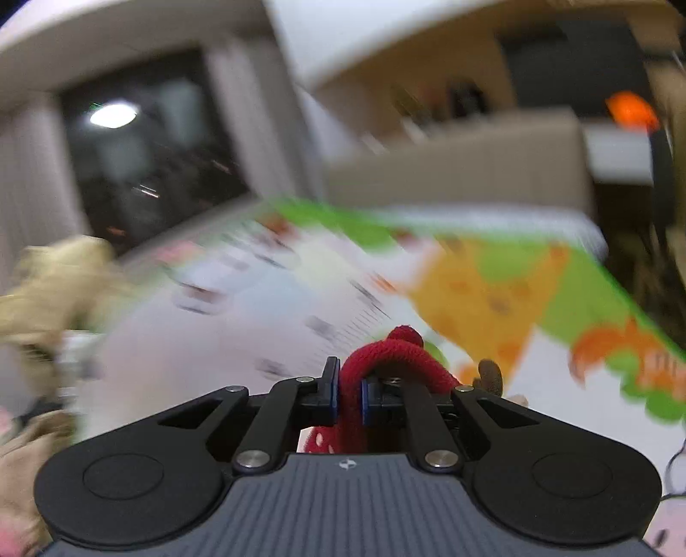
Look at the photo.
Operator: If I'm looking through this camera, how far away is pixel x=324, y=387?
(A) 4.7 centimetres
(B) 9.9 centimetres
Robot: B
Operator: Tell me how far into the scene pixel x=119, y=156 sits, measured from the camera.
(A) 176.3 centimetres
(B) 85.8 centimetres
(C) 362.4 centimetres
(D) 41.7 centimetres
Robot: A
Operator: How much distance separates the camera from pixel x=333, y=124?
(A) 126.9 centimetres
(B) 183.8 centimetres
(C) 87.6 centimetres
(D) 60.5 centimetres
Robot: B
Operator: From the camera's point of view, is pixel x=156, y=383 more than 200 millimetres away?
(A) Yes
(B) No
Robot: A
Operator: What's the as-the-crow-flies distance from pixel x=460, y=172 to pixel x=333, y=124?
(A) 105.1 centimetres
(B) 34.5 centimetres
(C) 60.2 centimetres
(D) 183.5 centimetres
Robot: A
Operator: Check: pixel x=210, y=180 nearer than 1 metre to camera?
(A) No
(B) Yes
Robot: A
